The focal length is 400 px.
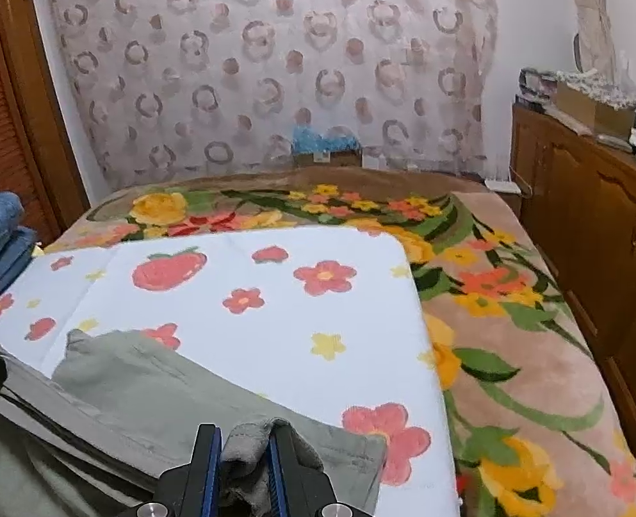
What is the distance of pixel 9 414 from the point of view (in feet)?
0.442

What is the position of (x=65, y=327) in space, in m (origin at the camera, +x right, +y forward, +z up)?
(-0.227, 0.307, -0.055)

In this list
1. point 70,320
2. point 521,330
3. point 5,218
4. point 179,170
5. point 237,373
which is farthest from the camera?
point 179,170

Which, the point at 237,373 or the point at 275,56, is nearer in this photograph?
the point at 237,373

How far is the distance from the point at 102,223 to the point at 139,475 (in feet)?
3.973

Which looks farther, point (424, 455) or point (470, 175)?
point (470, 175)

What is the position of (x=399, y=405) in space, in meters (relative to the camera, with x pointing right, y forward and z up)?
(0.051, 0.225, -0.085)

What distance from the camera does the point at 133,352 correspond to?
0.783 ft

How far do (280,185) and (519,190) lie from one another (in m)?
1.236

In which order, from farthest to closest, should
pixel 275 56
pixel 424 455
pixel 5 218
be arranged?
pixel 275 56, pixel 5 218, pixel 424 455

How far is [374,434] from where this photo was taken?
0.202m

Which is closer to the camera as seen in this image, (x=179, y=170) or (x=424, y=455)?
(x=424, y=455)

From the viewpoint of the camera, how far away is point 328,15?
1648 mm

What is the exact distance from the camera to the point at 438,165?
190.7cm

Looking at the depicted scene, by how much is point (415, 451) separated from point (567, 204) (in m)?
1.561

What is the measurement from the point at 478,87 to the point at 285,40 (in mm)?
920

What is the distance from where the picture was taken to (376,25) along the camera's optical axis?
5.420 ft

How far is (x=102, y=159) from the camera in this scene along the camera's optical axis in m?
2.025

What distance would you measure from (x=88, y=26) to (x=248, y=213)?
157.1 centimetres

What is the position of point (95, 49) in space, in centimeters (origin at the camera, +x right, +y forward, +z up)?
(-108.5, 169.3, 119.7)

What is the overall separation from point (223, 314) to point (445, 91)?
181.4 centimetres

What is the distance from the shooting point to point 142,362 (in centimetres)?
23.2

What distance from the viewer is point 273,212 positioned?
3.754 ft
